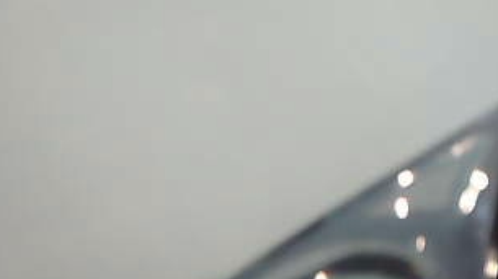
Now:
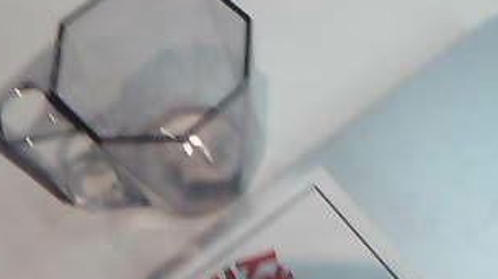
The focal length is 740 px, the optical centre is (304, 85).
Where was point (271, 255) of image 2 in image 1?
out of view
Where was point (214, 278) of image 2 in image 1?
out of view
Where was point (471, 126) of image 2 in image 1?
out of view
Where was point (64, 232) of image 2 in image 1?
out of view
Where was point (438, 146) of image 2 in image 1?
out of view
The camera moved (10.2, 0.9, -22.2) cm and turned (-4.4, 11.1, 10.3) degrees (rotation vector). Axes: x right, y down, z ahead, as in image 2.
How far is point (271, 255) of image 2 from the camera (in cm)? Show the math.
In image 1: out of view, so can't triangulate
Depth by eye ~ 32.8 cm
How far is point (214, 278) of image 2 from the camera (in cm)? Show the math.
In image 1: out of view, so can't triangulate
Depth by eye ~ 32.5 cm
